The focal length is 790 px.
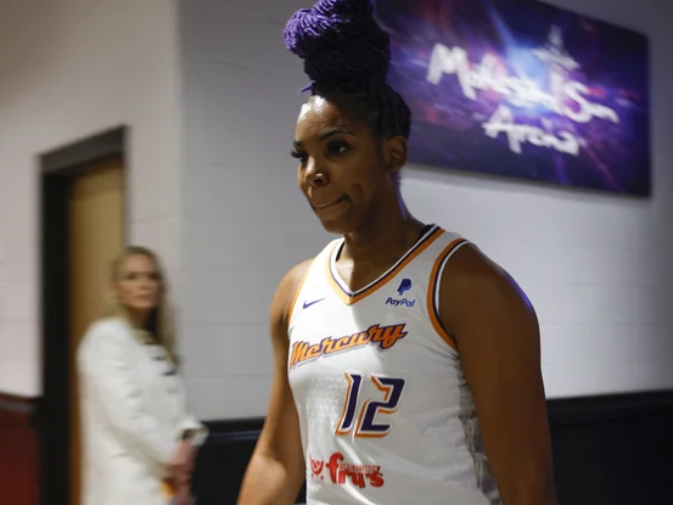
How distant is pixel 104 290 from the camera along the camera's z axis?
3.14 meters

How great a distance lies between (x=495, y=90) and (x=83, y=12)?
1.63 meters

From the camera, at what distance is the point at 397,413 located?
1097 millimetres

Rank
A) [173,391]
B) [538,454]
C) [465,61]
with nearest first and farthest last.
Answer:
1. [538,454]
2. [173,391]
3. [465,61]

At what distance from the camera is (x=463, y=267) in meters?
1.10

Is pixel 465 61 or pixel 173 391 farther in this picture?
pixel 465 61

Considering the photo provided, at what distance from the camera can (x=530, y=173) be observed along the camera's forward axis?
3284mm

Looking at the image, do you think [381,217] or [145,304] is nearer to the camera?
[381,217]

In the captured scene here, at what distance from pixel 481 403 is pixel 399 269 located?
224mm

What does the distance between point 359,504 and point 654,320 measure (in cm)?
299

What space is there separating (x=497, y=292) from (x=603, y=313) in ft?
8.62

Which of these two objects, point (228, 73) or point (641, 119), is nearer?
point (228, 73)

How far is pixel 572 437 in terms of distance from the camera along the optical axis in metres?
3.31

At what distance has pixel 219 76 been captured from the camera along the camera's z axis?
8.23 ft

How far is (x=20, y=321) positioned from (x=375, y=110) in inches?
113

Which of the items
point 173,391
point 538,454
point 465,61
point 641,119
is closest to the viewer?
point 538,454

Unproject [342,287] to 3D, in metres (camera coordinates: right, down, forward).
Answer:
(0.01, 0.05, 1.22)

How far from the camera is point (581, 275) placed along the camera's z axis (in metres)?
3.42

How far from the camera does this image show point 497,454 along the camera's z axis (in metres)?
1.06

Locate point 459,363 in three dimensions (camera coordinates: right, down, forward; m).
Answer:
(0.17, 0.15, 1.10)

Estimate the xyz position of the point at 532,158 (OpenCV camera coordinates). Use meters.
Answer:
(0.82, -0.39, 3.30)

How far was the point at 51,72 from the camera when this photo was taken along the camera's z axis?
10.9ft

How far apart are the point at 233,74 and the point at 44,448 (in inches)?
72.1
